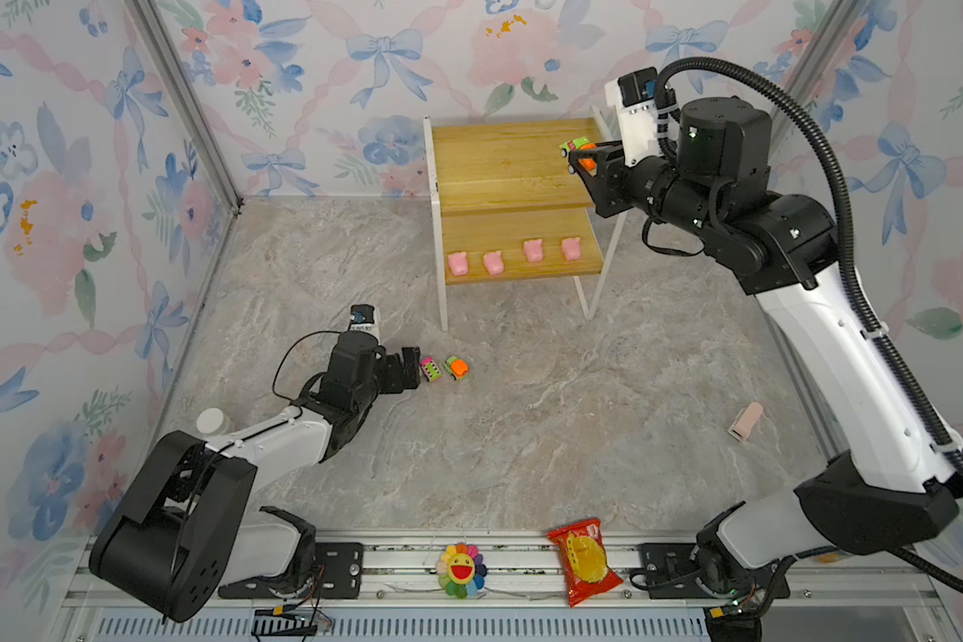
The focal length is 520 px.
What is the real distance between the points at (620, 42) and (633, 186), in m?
0.551
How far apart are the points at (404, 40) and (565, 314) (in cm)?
60.4
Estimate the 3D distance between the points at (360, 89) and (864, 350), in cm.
90.7
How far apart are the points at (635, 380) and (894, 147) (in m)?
0.547
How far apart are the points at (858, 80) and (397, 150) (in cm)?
85.5
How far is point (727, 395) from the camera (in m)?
0.928
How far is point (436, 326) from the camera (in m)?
1.011
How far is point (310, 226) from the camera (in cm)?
118.4
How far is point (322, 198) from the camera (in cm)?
124.9
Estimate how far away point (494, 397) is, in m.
0.926
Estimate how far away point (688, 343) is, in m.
0.994
